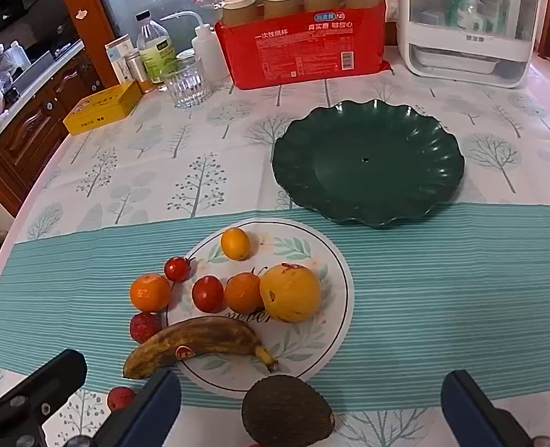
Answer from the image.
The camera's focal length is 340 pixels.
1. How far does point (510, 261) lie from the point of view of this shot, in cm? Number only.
30.4
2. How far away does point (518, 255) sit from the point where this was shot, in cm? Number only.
30.6
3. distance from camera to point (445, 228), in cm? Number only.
34.7
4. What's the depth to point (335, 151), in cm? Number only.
44.9
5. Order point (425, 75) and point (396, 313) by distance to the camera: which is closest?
point (396, 313)
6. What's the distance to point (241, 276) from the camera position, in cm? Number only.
32.2
